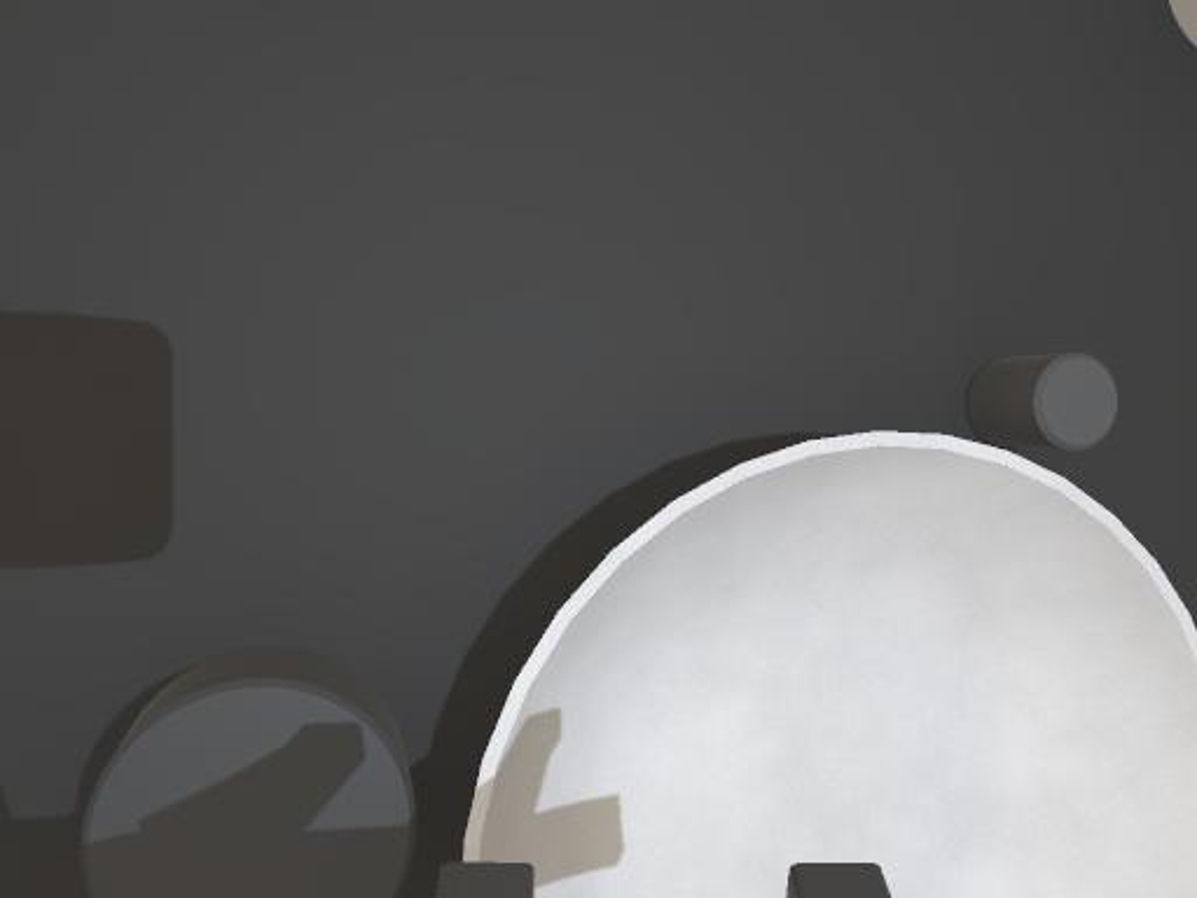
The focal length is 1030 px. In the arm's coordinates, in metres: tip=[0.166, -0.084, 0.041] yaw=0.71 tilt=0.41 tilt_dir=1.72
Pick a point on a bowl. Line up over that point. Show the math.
Bowl: pixel (859, 691)
Spot straight below the gripper: (528, 690)
Gap right in the image ~ 0.085 m
Gap up in the image ~ -0.013 m
Image right, in the arm's axes = (cos(yaw), sin(yaw)) = (cos(0.71), sin(0.71)) = (0.758, 0.652)
Image up, in the arm's axes = (-sin(yaw), cos(yaw)) = (-0.652, 0.758)
Move = gap right * image right + gap up * image up = 0.085 * (0.758, 0.652) + (-0.013) * (-0.652, 0.758) = (0.073, 0.046) m
Goal = tip + move = (0.166, -0.084) + (0.073, 0.046) = (0.239, -0.038) m
Distance to move = sqrt(0.073**2 + 0.046**2) = 0.086 m
Already lined up (within 0.02 m)? 0.086 >= 0.02, so no
